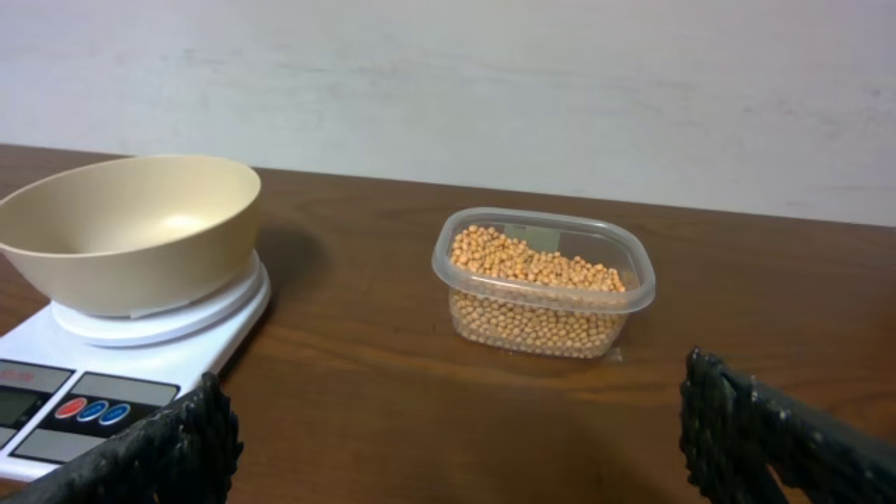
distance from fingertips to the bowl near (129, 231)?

39.2 cm.

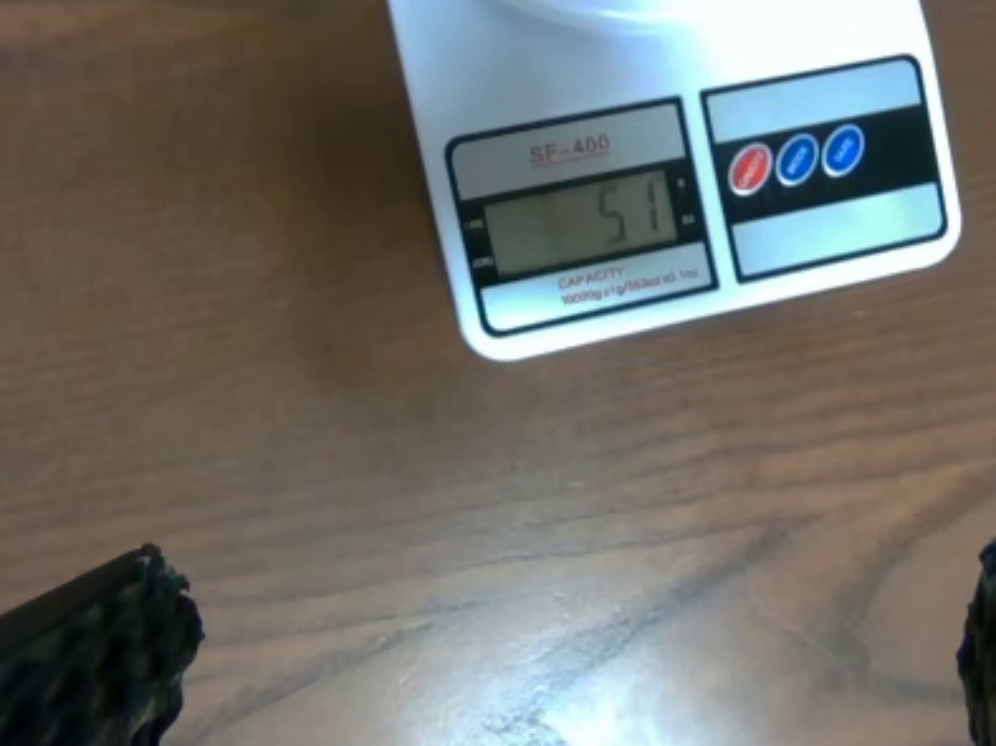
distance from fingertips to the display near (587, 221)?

14.4 cm.

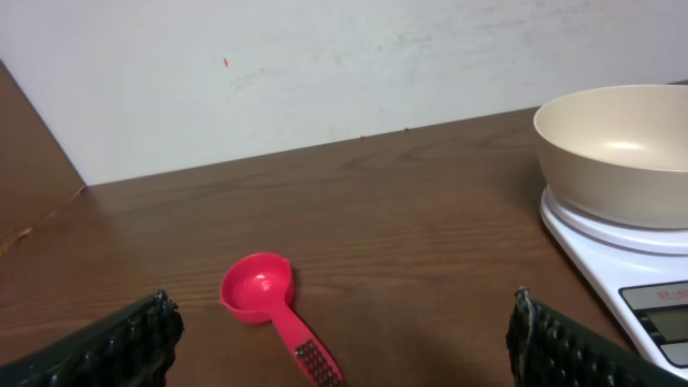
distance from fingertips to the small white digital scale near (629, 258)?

26.9 cm.

